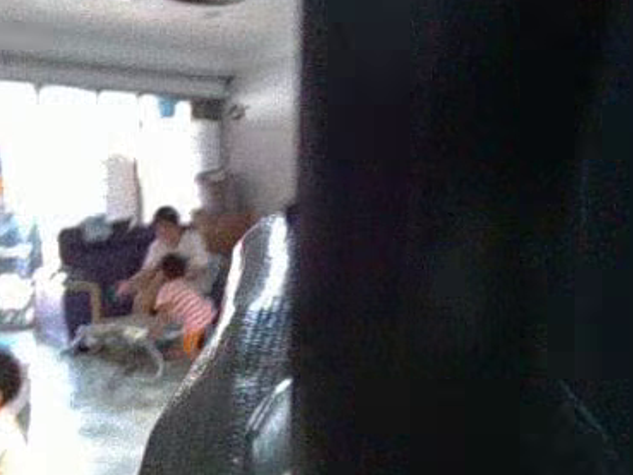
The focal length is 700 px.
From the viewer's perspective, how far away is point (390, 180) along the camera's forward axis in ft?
0.188

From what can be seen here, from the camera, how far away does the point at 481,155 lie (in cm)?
5.7

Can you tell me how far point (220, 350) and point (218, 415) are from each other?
0.010 meters

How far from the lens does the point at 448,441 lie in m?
0.061

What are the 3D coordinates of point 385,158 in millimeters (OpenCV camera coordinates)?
(6, -6, 57)

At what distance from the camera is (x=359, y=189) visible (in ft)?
0.190

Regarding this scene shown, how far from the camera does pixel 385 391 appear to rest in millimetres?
60

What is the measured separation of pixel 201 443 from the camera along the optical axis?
0.064 metres

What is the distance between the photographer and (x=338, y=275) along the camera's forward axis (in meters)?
0.060

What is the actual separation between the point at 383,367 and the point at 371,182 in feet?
0.052

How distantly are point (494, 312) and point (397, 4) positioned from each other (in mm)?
26

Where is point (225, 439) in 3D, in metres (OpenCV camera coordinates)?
(-0.008, 0.019, 0.064)

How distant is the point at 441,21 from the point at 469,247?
0.72 inches

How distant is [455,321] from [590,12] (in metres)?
0.027

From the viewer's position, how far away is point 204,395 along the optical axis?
0.068 metres

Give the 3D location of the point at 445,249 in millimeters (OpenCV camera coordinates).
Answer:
(10, 1, 58)

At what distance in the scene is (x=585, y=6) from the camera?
55 millimetres
